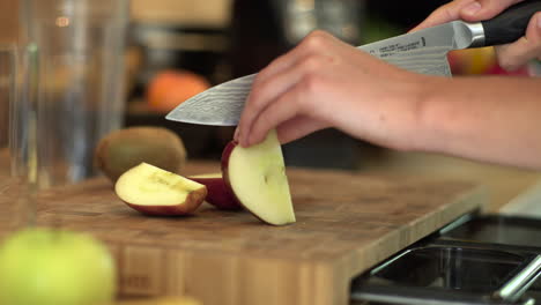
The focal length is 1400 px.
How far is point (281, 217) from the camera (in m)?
0.93
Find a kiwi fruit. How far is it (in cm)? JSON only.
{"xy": [139, 150], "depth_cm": 104.8}
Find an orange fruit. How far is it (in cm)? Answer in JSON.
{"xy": [173, 89], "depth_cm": 173.8}
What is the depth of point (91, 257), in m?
0.71
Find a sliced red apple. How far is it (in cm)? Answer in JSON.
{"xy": [259, 179], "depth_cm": 93.3}
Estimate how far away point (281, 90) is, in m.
0.85
